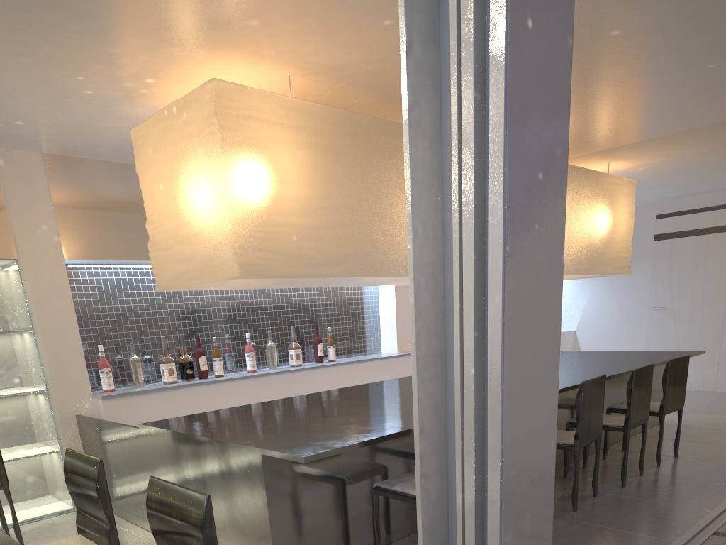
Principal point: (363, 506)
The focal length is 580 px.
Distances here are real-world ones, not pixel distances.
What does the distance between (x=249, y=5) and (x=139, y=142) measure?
1.94 ft

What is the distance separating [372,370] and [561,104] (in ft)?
7.78

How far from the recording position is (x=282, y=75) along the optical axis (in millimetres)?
1463

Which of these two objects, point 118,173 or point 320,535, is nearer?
point 320,535

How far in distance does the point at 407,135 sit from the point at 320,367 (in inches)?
82.4

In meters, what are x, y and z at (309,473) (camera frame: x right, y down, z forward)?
(-0.13, -0.08, 1.45)

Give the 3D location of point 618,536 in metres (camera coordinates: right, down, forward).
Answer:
(0.73, 0.08, 1.67)

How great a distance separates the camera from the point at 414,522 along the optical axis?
1778 mm

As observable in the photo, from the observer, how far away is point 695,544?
1579 millimetres

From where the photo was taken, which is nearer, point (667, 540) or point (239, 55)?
point (239, 55)

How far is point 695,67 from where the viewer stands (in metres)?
1.59

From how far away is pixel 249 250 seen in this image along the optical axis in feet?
4.70

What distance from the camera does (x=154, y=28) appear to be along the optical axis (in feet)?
3.91

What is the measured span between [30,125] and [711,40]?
6.03 ft

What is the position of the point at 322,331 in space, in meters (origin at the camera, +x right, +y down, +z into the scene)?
(-0.21, -0.93, 3.08)

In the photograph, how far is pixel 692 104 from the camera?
6.25 feet

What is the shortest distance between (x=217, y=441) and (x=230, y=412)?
45cm

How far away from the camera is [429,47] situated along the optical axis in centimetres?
77

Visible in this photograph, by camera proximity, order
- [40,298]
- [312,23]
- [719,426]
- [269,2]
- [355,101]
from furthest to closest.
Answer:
[719,426] → [40,298] → [355,101] → [312,23] → [269,2]

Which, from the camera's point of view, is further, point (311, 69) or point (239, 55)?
point (311, 69)

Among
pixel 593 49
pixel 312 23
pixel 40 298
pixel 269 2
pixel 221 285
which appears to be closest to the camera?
pixel 269 2

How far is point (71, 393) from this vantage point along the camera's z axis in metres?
2.16

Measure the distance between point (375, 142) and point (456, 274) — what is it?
1.13m
